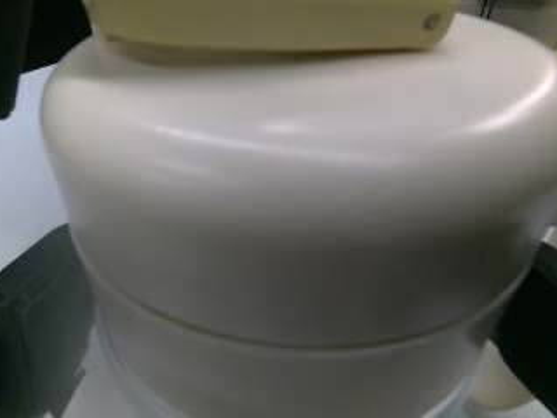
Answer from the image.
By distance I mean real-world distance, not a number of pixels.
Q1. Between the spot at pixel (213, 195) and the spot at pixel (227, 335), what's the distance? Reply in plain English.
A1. ~21 mm

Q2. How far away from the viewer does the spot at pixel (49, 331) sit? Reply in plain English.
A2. I'd estimate 61 mm.

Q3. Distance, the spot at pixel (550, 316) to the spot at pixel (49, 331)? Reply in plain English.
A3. Close to 87 mm.

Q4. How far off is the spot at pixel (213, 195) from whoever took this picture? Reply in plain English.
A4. The spot at pixel (213, 195) sits about 43 mm away.

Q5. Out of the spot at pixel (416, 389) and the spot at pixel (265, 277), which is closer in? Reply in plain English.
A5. That would be the spot at pixel (265, 277).

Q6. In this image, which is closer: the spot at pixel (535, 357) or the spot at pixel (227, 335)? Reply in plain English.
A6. The spot at pixel (227, 335), I think.

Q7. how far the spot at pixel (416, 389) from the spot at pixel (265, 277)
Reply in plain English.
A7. About 40 mm.

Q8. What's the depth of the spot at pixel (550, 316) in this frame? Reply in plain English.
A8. Somewhere near 70 mm.

